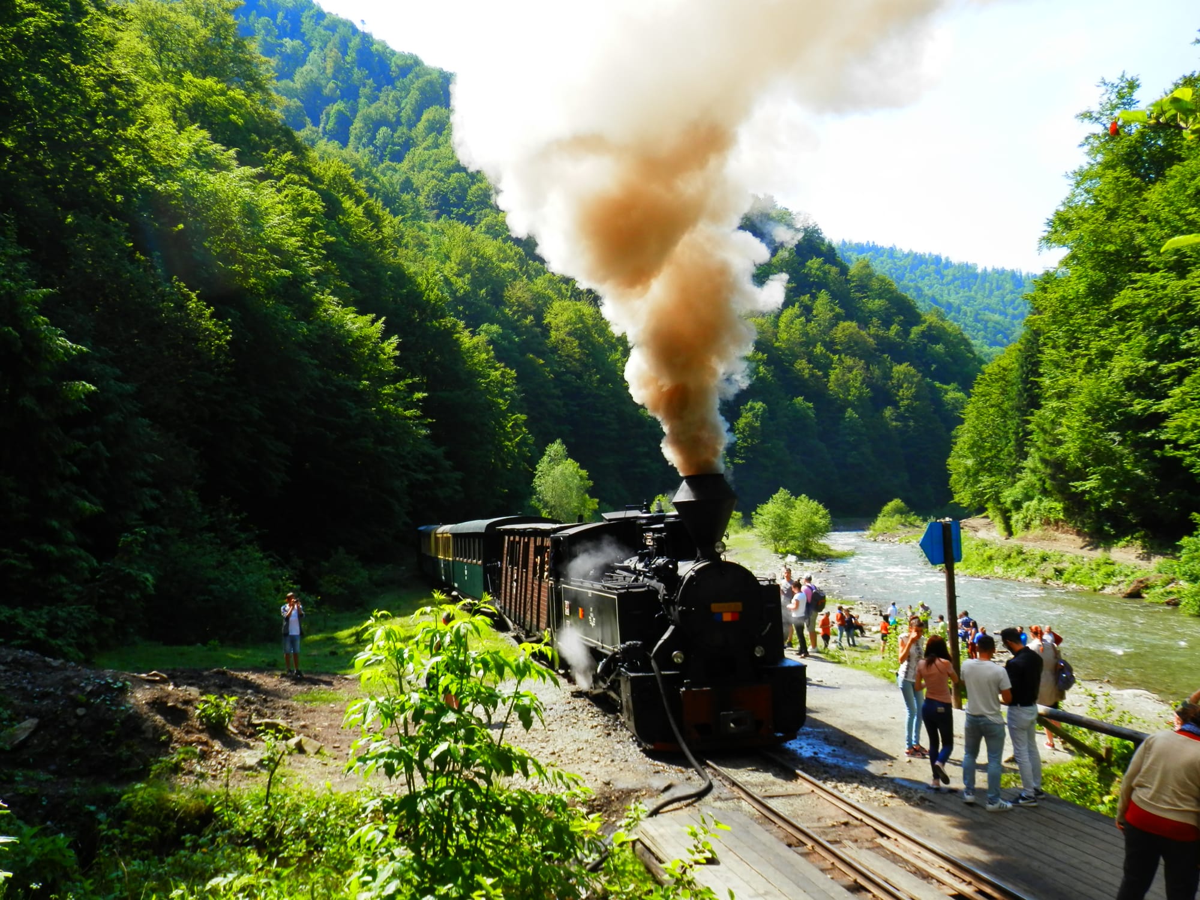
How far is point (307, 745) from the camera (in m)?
8.38
